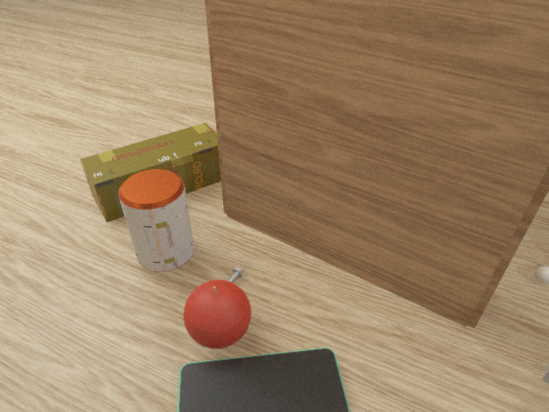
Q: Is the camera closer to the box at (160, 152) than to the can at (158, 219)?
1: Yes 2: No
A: 2: No
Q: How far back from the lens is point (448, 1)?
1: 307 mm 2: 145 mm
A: 1: 307 mm
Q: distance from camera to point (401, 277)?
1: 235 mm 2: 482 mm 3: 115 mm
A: 2: 482 mm
